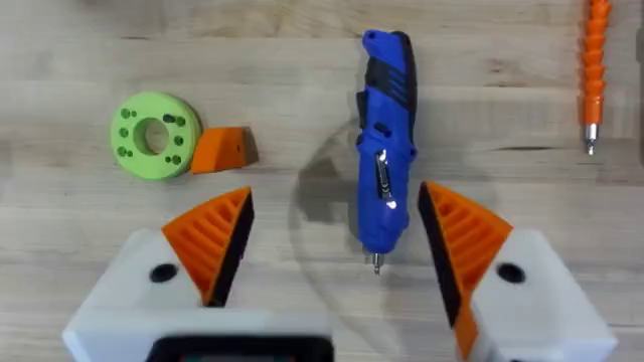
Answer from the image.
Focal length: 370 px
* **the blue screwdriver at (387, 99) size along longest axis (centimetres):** 19.7
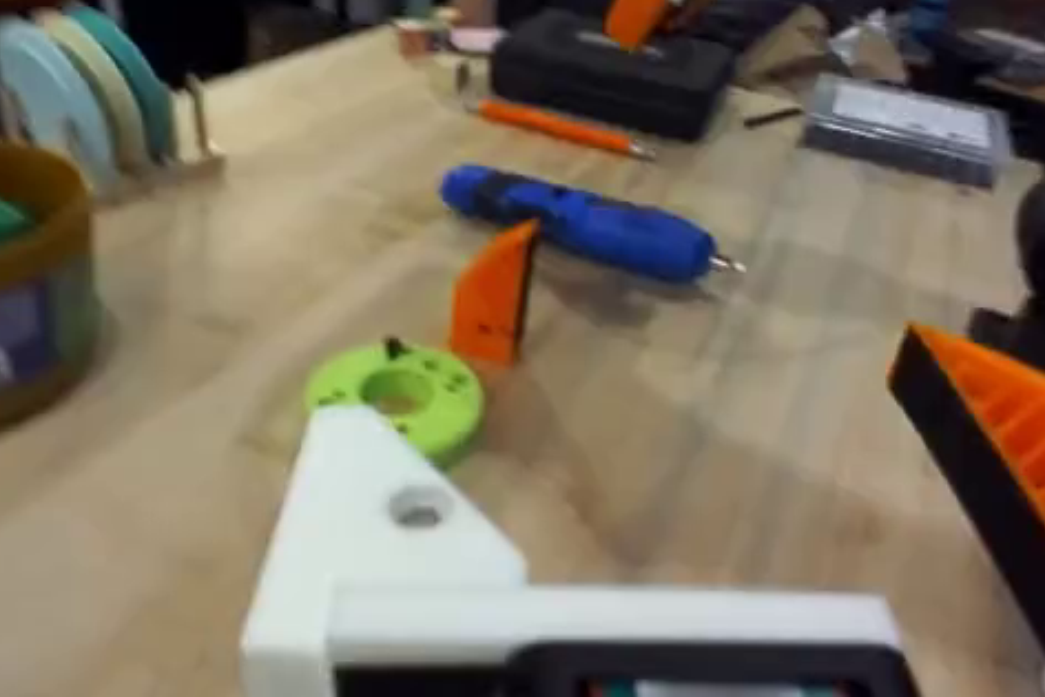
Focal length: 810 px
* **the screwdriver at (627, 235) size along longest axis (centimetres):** 22.8
